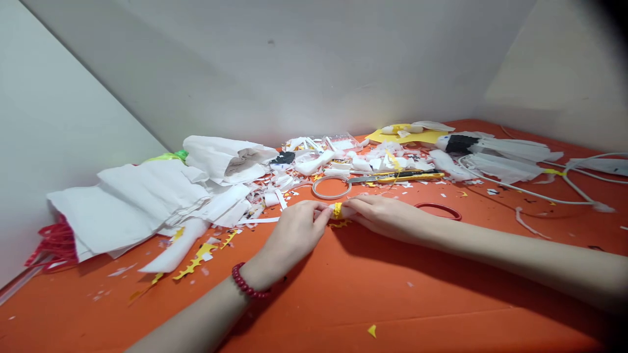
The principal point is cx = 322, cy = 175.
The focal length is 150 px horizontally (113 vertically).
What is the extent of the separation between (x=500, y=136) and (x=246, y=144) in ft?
2.127

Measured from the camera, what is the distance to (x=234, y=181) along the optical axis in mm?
359

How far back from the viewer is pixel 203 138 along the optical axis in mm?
411

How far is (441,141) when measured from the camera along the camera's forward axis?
0.368 meters

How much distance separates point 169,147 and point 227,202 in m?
0.484

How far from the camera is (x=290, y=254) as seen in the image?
15.1cm

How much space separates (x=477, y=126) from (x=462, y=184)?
0.337 metres

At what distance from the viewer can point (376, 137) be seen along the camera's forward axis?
1.638ft

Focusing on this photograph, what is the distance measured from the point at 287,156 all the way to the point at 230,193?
0.665 ft

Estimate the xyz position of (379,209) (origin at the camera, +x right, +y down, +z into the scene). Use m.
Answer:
(0.067, 0.053, 0.182)

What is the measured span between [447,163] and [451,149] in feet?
0.217

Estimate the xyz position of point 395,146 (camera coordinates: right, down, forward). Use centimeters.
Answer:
(20.4, -10.7, 43.0)

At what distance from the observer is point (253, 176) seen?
1.288 ft

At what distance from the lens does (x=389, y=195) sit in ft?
0.964

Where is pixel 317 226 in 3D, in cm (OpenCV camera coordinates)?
(-0.6, 8.6, 19.4)

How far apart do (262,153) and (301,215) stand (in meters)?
0.342

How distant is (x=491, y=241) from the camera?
0.150 m

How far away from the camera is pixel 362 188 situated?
32.2cm

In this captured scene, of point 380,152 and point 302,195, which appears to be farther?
point 380,152
